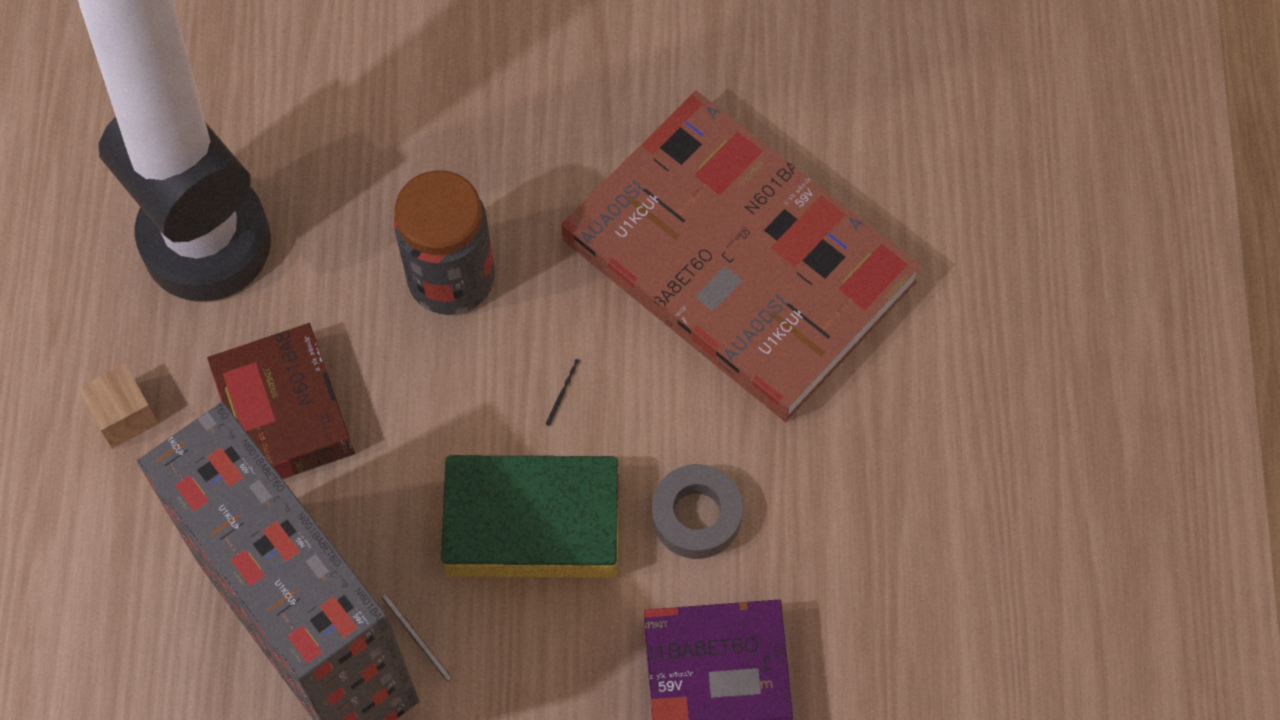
| point (x=105, y=34) camera depth (centimeters) | 135 |
| point (x=386, y=693)–point (x=97, y=87) distance (centimeters) | 53 |
| lens-to-point (x=97, y=87) distance (centimeters) | 170 |
| depth to the box near (x=284, y=400) (centimeters) | 157 |
